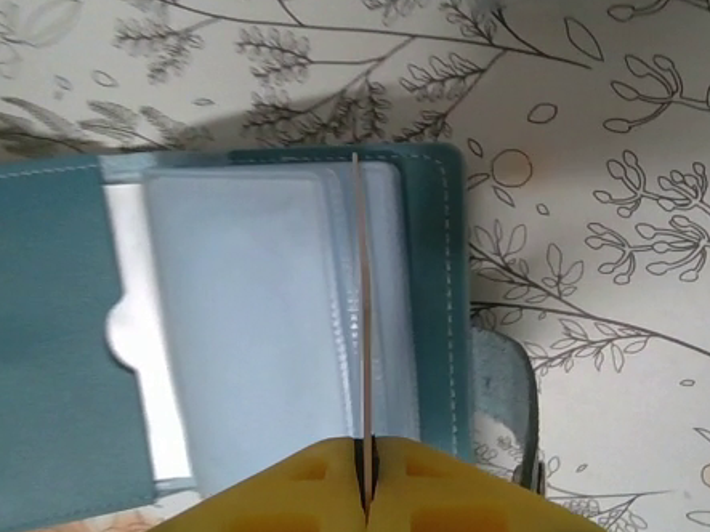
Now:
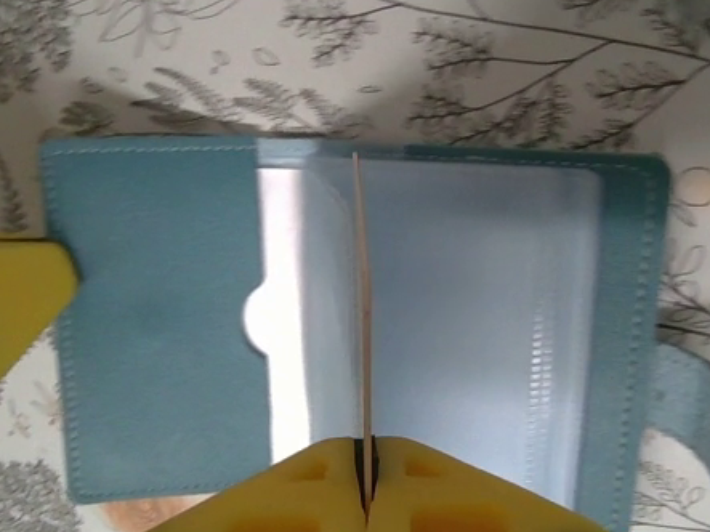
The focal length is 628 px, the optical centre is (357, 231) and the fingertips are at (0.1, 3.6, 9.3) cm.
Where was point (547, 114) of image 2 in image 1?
[368, 111]
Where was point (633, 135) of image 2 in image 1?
[447, 124]
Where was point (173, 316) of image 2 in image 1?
[33, 342]
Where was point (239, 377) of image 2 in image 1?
[109, 395]
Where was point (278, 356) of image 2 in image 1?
[147, 370]
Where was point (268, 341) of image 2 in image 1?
[136, 356]
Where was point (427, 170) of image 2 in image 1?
[257, 176]
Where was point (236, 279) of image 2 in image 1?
[94, 298]
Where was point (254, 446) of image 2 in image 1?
[134, 463]
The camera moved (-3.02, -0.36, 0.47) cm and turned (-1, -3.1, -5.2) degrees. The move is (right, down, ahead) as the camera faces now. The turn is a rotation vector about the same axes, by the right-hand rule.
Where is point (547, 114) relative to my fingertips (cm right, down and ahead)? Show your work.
Same point in image 1: (368, 111)
Lens distortion: small
Corrected for the turn = (368, 111) rotated by (1, 3.1, 5.2) degrees = (414, 102)
Parallax in x = 414 − 547 = -133 px
Pixels from centre = 414 − 357 = 57 px
Depth = (focal length × move right − pixels from centre × move ahead) ÷ parallax = (628 × (-3.02) − 57 × 0.47) ÷ (-133) = (-1896.56 − 26.79) ÷ (-133) = -1923.35 ÷ (-133) = 14.5 cm
Right of the camera = (x − centre x) × depth ÷ focal length = (547 − 357) × 14.5 ÷ 628 = 4.4 cm
Down from the camera = (y − centre y) × depth ÷ focal length = (114 − 231) × 14.5 ÷ 628 = -2.7 cm
Offset = (right, down, depth) − fingertips = (4.4, -2.7, 14.5) − (0.1, 3.6, 9.3) = (4.3, -6.3, 5.2) cm
Between the fingers? no
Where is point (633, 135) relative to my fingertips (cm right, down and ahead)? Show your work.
Same point in image 1: (447, 124)
Lens distortion: small
Corrected for the turn = (447, 124) rotated by (1, 3.1, 5.2) degrees = (492, 122)
Parallax in x = 492 − 633 = -141 px
Pixels from centre = 492 − 357 = 135 px
Depth = (focal length × move right − pixels from centre × move ahead) ÷ parallax = (628 × (-3.02) − 135 × 0.47) ÷ (-141) = (-1896.56 − 63.45) ÷ (-141) = -1960.01 ÷ (-141) = 13.9 cm
Right of the camera = (x − centre x) × depth ÷ focal length = (633 − 357) × 13.9 ÷ 628 = 6.1 cm
Down from the camera = (y − centre y) × depth ÷ focal length = (135 − 231) × 13.9 ÷ 628 = -2.1 cm
Offset = (right, down, depth) − fingertips = (6.1, -2.1, 13.9) − (0.1, 3.6, 9.3) = (6.0, -5.7, 4.6) cm
Between the fingers? no
